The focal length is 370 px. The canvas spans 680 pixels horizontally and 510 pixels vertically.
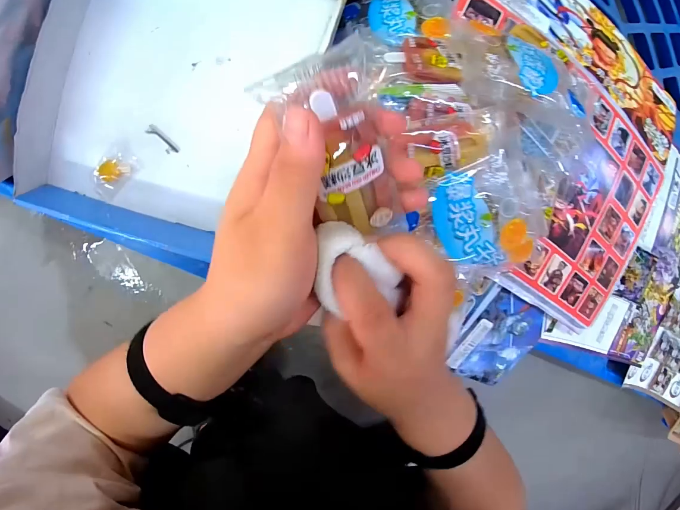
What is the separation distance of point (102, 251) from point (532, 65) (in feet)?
1.860

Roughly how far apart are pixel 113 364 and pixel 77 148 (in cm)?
23.7

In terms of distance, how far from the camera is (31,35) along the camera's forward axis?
20.0 centimetres

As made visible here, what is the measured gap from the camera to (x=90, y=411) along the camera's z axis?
0.195 meters

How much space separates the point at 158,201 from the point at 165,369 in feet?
0.636

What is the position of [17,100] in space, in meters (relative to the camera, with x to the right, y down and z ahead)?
(-0.292, -0.150, 0.215)

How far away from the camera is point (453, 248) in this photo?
0.233 m

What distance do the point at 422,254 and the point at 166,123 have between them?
10.49 inches

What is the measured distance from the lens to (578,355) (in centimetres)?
44.9

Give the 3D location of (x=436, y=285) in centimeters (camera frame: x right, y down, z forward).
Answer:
(4.5, 1.4, 16.5)

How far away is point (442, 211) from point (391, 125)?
0.280 ft

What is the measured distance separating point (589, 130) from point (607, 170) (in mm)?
50

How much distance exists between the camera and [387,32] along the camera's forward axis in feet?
0.822

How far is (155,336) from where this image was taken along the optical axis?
18.8cm

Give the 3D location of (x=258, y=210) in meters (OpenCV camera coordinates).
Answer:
(-0.032, -0.018, 0.143)

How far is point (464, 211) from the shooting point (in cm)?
22.4

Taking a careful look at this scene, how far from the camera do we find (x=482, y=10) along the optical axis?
258 millimetres

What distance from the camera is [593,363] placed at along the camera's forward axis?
464 millimetres
